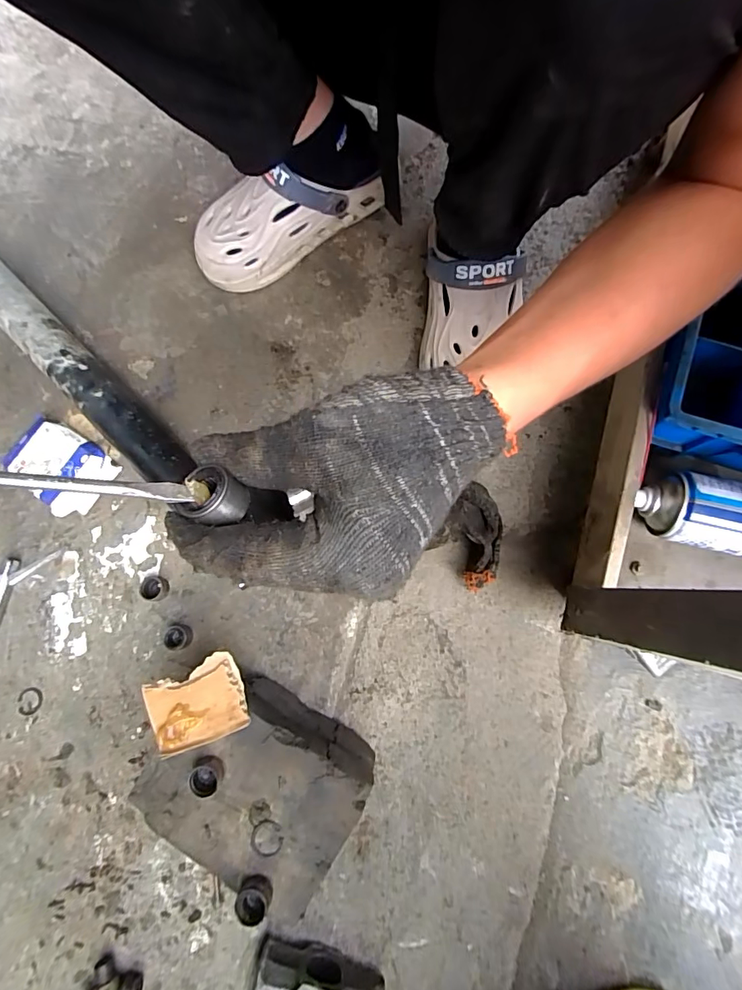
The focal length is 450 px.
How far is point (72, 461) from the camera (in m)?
0.485
